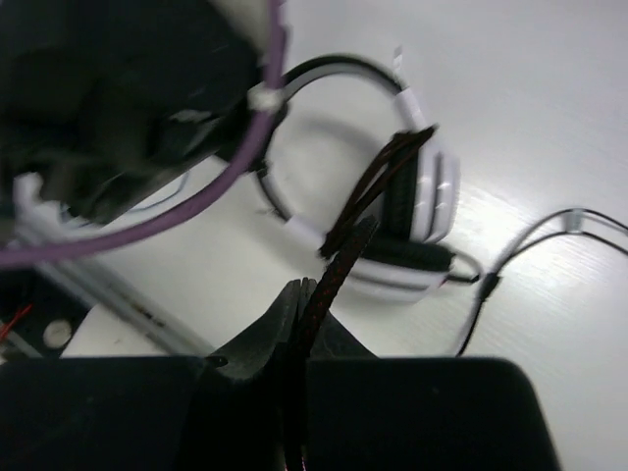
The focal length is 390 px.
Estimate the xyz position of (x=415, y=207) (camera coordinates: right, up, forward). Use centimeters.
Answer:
(7.5, 2.3, 29.2)

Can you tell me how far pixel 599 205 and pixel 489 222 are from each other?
0.10 m

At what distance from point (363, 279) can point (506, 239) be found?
0.16m

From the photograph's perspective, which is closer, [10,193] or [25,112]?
[25,112]

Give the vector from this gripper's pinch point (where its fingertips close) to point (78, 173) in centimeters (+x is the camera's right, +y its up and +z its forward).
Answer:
(-9.0, 4.5, 0.5)

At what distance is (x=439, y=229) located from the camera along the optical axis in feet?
0.99

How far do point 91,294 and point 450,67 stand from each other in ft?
1.51

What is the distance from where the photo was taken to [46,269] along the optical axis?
0.43 metres

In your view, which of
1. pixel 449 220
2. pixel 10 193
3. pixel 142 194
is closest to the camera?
pixel 10 193

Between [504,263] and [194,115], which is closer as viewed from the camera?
[194,115]

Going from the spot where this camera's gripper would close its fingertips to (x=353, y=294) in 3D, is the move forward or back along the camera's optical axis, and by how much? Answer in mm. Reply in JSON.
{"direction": "forward", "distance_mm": 234}

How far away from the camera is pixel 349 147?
1.328ft

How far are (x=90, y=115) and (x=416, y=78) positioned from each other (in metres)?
0.35

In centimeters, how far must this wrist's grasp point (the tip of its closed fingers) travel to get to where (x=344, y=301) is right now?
24.0

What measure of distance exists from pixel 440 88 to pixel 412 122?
0.13 metres

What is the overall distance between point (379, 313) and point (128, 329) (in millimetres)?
268

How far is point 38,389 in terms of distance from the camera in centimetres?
3.3

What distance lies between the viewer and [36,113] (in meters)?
0.12

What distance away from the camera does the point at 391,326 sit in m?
0.37

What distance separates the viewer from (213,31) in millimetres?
129

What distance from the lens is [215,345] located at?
0.40 meters

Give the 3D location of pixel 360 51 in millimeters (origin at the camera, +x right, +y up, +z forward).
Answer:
(49, 203, 418)

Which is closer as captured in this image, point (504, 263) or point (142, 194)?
point (142, 194)

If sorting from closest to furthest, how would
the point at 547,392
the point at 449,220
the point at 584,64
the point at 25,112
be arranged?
the point at 25,112, the point at 449,220, the point at 547,392, the point at 584,64

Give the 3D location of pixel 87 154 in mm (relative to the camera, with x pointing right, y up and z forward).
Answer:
(-83, 31, 141)

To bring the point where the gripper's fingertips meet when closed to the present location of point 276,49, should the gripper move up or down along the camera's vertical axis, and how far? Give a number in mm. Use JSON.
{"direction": "up", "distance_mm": 90}

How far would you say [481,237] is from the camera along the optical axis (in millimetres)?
371
